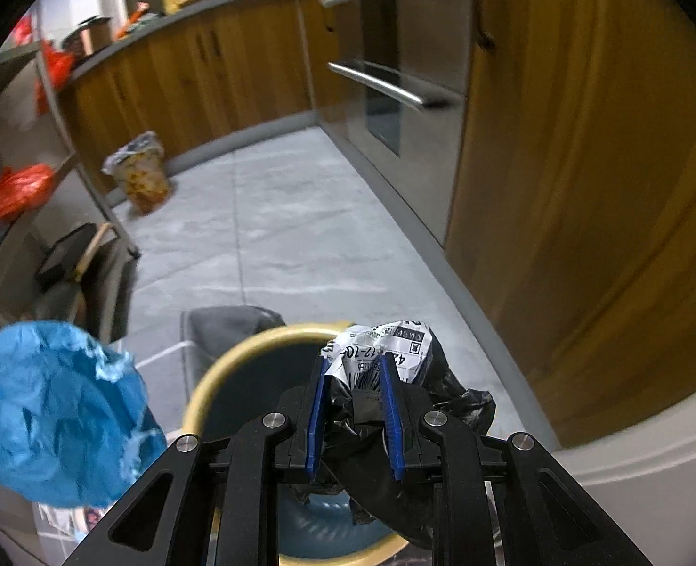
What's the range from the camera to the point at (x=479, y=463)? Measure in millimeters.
approx. 55 mm

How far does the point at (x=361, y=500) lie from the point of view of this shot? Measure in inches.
approx. 3.4 in

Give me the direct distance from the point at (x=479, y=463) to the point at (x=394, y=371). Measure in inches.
approx. 2.0 in

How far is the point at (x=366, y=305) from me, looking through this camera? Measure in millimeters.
approx. 634 mm

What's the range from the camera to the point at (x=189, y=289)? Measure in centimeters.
approx. 71.9 cm

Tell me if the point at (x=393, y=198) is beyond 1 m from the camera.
no

